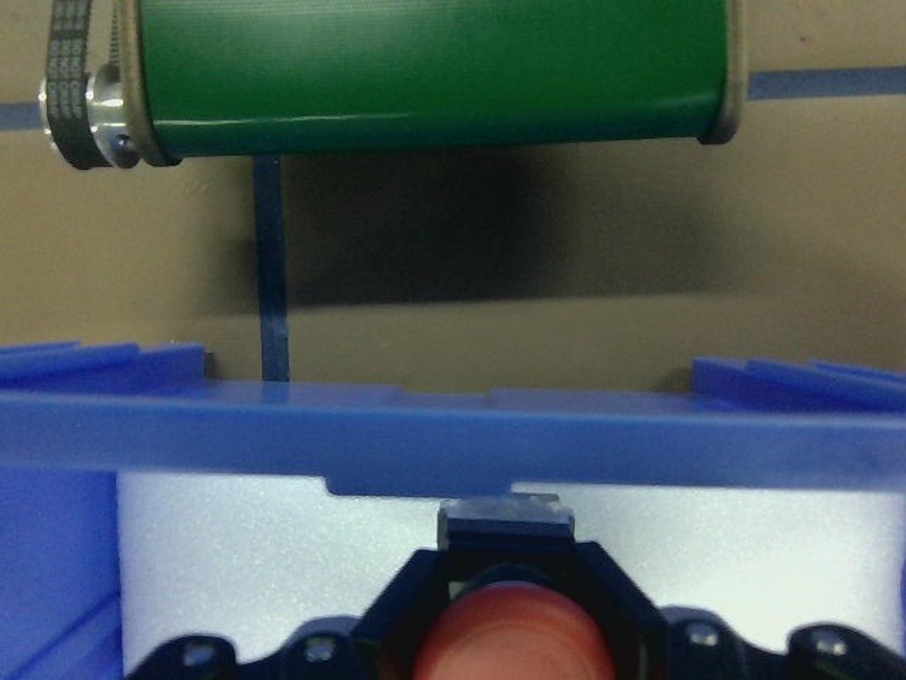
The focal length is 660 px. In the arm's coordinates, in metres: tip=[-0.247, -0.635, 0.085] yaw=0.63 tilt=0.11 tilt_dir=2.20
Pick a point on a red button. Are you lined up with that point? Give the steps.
Red button: pixel (507, 631)
Going straight down, the gripper lands at: (504, 577)
Offset right in the picture ~ -0.002 m
Offset up in the picture ~ 0.005 m (as if seen from straight overhead; perspective puts the point's pixel below the landing spot)
Picture right, in the arm's axes = (cos(yaw), sin(yaw)) = (cos(0.63), sin(0.63)) = (0.808, 0.589)
Picture up, in the arm's axes = (-sin(yaw), cos(yaw)) = (-0.589, 0.808)
Move = offset right * picture right + offset up * picture up = -0.002 * (0.808, 0.589) + 0.005 * (-0.589, 0.808) = (-0.005, 0.003) m
Goal = tip + move = (-0.247, -0.635) + (-0.005, 0.003) = (-0.252, -0.632) m
Length of the move = sqrt((-0.005)**2 + 0.003**2) = 0.006 m
Lined up (within 0.02 m)? 0.006 < 0.02, so yes
